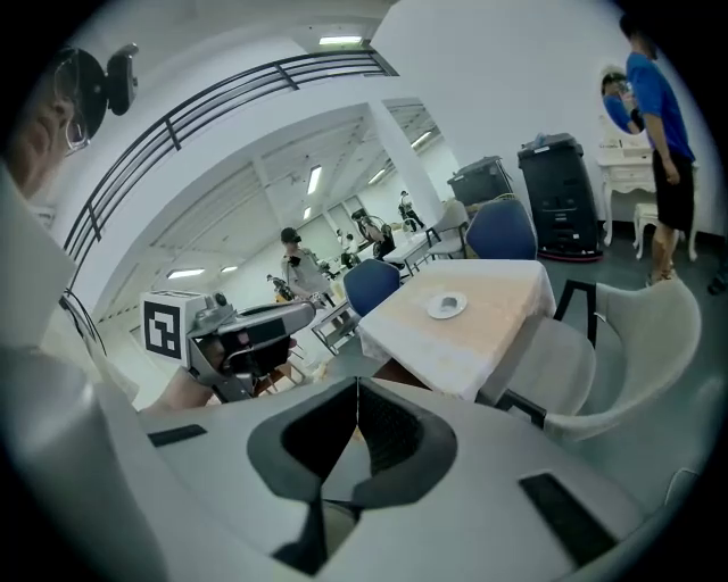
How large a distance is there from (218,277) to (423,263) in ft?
18.21

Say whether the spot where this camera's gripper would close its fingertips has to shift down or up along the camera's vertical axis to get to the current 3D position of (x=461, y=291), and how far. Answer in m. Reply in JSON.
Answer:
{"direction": "up", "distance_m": 0.065}

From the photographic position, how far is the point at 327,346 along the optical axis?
6.252 ft

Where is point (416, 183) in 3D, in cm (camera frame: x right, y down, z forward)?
(72.7, -138.7, 186.5)

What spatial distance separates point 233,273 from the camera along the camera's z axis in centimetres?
451.5

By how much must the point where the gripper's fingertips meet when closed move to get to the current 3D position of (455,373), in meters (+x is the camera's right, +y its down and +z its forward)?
(0.252, 0.147, 0.271)

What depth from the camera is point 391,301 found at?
87.7cm

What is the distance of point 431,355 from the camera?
0.47 meters

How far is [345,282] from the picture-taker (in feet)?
3.96

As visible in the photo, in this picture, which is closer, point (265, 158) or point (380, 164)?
point (265, 158)

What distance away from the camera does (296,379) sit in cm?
203.8

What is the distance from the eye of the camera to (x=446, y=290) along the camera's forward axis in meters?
0.69

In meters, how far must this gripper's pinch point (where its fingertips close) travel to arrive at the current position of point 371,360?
1.54

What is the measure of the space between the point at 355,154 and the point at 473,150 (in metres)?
2.40

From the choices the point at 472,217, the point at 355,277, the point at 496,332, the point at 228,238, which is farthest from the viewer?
the point at 228,238

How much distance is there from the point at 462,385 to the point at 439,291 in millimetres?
457

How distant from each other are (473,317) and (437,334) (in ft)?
0.43

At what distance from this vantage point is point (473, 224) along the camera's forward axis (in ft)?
3.02

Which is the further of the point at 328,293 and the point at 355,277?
the point at 328,293

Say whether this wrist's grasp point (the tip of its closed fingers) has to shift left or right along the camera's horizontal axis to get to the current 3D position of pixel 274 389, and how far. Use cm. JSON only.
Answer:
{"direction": "left", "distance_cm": 101.8}

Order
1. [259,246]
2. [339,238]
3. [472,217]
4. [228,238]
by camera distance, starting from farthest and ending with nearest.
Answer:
[339,238] → [259,246] → [228,238] → [472,217]

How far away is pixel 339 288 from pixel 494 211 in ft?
4.86

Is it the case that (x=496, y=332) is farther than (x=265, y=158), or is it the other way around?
(x=265, y=158)

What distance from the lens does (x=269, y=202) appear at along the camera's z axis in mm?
3148

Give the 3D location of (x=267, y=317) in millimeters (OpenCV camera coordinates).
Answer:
(-97, 25, 171)

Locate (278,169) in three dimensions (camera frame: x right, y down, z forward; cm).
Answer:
(-132.4, -205.5, 231.2)

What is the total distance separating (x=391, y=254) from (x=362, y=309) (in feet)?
4.40
